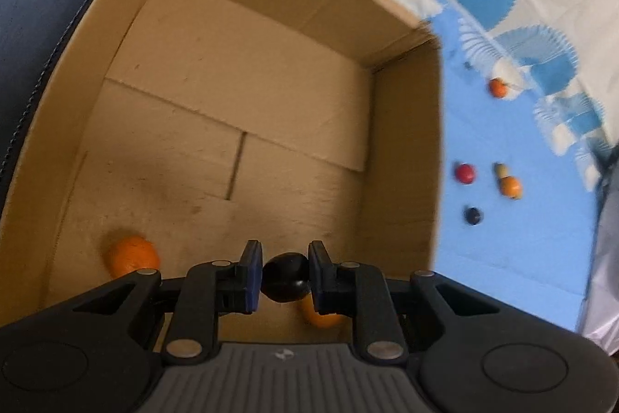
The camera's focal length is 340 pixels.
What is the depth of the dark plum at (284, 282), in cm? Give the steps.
Physical span ≈ 2.2 cm
Edges: (283, 253), (286, 303)
Span in the image = √((286 − 283)² + (303 − 253)²) = 50 px
Depth = focal length × physical span ÷ span in the image = 340 × 2.2 ÷ 50 = 15.0 cm
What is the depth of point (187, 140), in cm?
28.1
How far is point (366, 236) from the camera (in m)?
0.32
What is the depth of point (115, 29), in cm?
22.5
